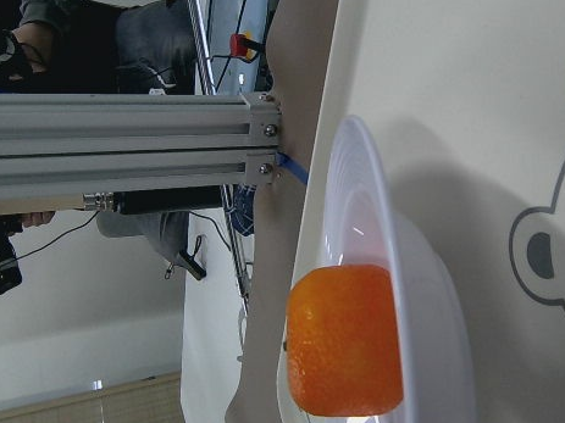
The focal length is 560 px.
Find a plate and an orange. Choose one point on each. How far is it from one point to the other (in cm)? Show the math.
Plate: at (431, 316), depth ≈ 16.8 cm
Orange: at (342, 340), depth ≈ 20.2 cm
Gap in the image plane ≈ 3.2 cm
Depth gap = 20.2 - 16.8 = 3.4 cm
Distance = √(gap in the image plane² + depth gap²) = √(3.2² + 3.4²) = 4.7 cm
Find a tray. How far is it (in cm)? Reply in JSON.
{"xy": [522, 60], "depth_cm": 20.7}
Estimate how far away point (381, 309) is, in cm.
20.6
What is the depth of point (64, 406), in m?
2.12
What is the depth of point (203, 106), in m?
0.41
